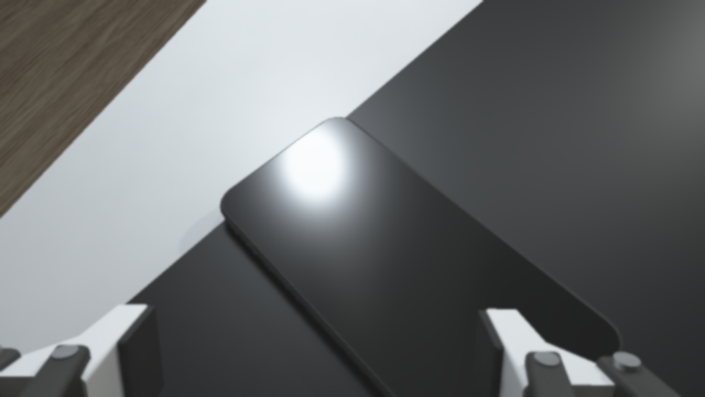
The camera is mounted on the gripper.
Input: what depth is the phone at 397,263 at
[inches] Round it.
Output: 7 in from the camera.
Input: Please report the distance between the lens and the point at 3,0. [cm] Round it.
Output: 198 cm, roughly.
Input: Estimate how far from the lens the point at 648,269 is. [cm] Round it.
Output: About 19 cm from the camera.
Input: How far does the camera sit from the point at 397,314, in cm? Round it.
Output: It's roughly 17 cm from the lens.
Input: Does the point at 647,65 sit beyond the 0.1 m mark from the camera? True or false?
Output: true
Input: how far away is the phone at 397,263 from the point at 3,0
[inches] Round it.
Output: 96 in
